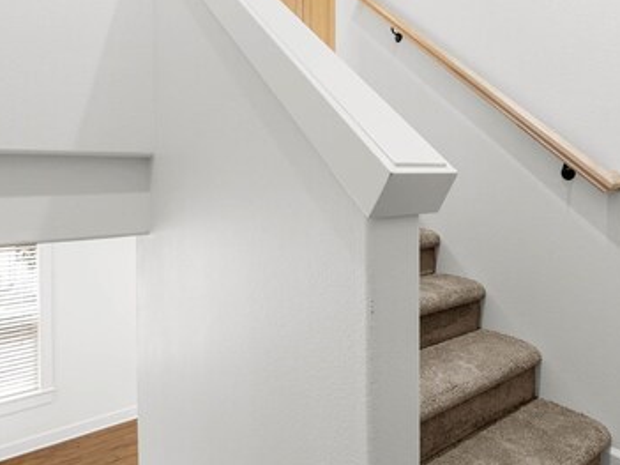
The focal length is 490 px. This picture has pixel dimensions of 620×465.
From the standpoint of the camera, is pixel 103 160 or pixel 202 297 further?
pixel 103 160

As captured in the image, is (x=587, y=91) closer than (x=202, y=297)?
No

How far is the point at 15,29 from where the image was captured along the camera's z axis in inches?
49.1

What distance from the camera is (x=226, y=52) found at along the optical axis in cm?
97

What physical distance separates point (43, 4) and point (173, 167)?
1.62 ft

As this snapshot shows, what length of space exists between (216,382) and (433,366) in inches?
28.0

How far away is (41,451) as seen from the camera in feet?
15.6

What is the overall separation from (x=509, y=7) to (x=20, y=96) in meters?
1.56

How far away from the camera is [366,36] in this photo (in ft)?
7.71

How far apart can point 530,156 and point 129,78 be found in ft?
4.26

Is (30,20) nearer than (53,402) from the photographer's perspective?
Yes

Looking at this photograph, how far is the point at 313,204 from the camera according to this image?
739mm

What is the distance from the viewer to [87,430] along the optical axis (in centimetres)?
503

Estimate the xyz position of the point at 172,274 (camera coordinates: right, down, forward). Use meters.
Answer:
(-0.34, 0.10, 1.34)

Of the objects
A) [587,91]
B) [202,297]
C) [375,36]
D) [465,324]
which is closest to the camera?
[202,297]

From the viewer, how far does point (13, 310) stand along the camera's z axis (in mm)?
4616

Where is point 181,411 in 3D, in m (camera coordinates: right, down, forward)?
(-0.30, 0.43, 1.34)

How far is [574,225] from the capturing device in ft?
4.96

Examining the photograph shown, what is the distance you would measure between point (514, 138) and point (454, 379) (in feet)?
2.85

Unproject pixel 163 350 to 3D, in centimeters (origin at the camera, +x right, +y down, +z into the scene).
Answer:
(-38, 31, 146)

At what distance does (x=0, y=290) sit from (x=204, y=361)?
13.4 feet

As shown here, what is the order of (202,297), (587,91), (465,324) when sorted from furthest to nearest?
(465,324) > (587,91) > (202,297)

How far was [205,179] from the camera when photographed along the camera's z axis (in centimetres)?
110
